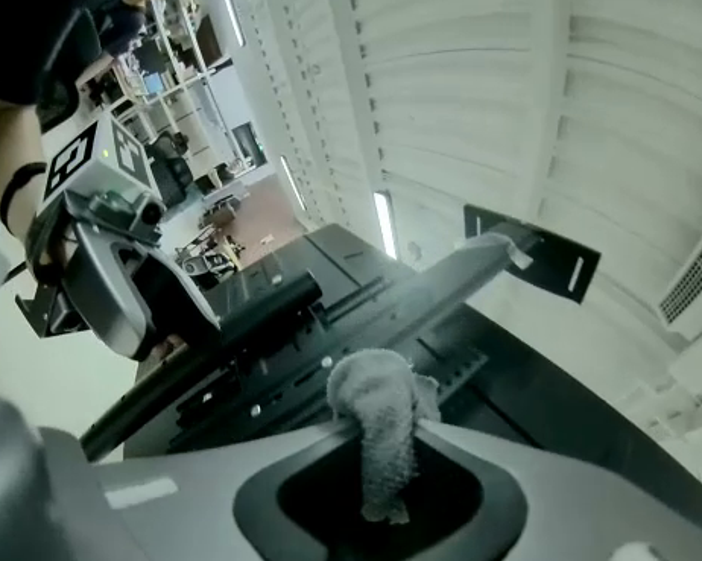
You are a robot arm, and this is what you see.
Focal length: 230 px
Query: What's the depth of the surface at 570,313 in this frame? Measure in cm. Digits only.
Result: 118.2
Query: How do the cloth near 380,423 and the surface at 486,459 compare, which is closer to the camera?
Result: surface at 486,459
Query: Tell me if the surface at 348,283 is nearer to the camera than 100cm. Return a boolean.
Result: True
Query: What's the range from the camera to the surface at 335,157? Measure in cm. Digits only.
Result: 334.6
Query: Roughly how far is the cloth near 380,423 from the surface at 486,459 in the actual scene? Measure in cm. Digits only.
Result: 4.4
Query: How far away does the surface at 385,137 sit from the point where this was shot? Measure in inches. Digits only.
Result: 84.0
